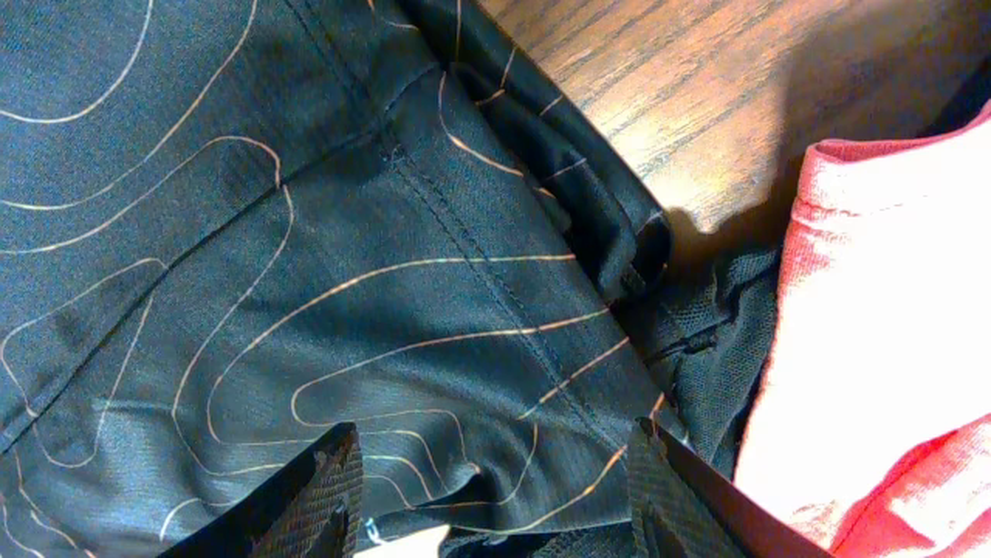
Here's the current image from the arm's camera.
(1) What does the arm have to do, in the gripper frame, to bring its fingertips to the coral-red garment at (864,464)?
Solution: right 0.126 m, then down 0.056 m, then forward 0.056 m
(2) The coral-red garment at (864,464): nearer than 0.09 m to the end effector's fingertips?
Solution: nope
